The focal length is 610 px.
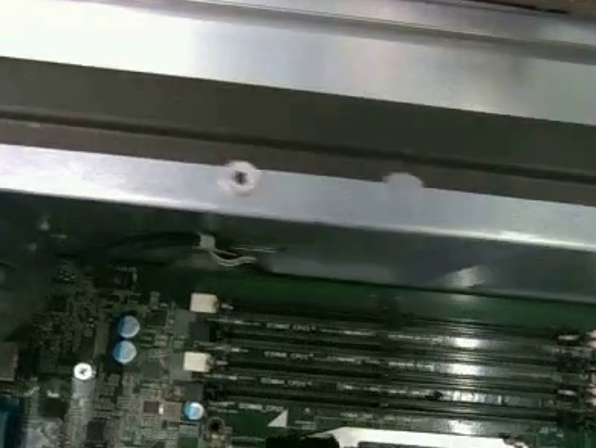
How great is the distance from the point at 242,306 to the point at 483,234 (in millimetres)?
152

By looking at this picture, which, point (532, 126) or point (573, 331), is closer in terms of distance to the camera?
point (532, 126)

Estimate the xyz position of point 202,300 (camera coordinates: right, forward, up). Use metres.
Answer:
(-0.034, 0.212, -0.027)

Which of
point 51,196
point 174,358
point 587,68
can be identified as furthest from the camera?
point 587,68

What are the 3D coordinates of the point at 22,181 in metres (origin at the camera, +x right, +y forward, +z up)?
(-0.038, 0.081, 0.006)

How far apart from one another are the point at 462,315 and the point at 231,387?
0.09 m

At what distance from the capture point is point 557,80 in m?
0.29

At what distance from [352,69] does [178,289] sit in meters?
0.13

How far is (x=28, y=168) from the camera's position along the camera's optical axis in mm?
82

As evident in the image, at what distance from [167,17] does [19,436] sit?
179 millimetres

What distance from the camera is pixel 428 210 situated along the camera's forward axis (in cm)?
8.8

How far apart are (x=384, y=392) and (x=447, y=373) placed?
0.084 ft

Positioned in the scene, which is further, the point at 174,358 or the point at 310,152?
the point at 174,358

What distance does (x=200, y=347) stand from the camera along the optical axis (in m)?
0.22

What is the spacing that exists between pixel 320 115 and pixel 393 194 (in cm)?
1.6

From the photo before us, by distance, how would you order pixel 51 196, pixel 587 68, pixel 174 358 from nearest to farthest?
pixel 51 196 → pixel 174 358 → pixel 587 68

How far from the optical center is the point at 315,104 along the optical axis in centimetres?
8.8

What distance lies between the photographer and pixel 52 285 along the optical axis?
225 millimetres

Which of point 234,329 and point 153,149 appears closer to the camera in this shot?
point 153,149

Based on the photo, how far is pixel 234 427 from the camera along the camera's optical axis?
0.22 metres

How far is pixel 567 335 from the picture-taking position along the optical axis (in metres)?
0.24

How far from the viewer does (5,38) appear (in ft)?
0.81

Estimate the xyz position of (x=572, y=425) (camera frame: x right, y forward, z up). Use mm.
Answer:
(106, 237, -78)
